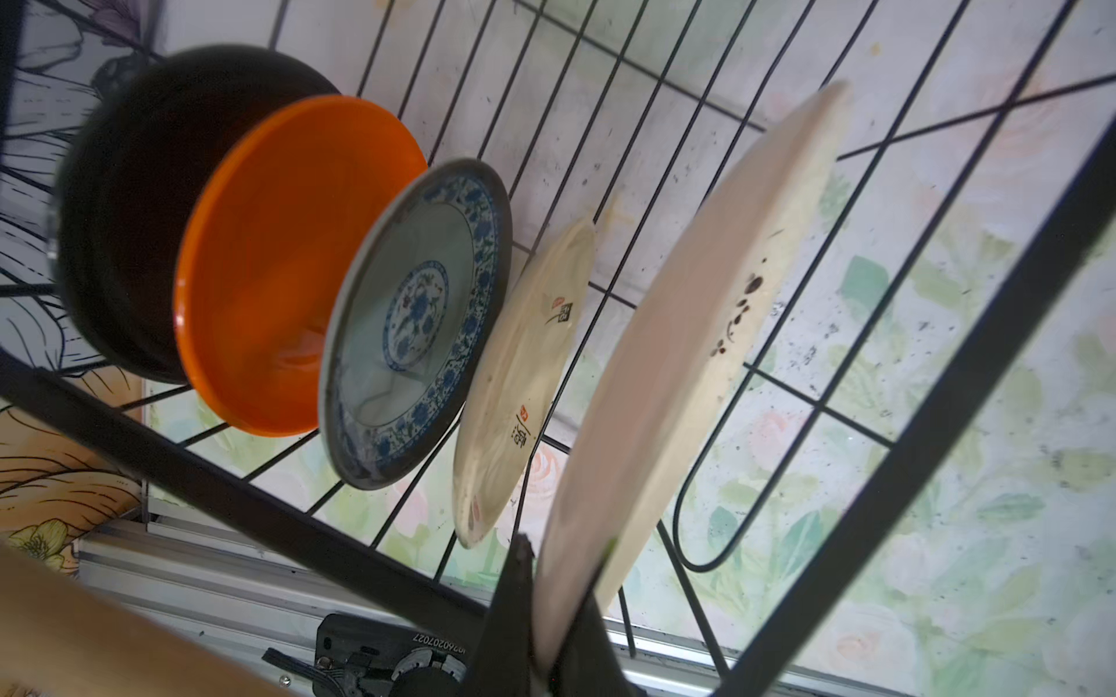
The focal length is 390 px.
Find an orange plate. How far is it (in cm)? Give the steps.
Pixel: (261, 214)
Endpoints: (214, 411), (349, 97)
Size in pixels = √((349 - 214)² + (411 - 97)²) = 342 px
True size ≈ 12.3 cm
Distance from the camera = focal length × true size / size in pixels = 390 × 12.3 / 342 = 14.0 cm
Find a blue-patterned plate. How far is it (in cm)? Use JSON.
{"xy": [420, 298], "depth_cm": 18.5}
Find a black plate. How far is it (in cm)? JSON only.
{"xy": [157, 139], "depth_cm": 14.1}
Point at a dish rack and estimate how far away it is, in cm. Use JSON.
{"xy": [381, 574], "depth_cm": 13.8}
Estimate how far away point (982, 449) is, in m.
0.263
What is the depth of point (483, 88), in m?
0.244
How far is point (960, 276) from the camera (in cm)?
24.7
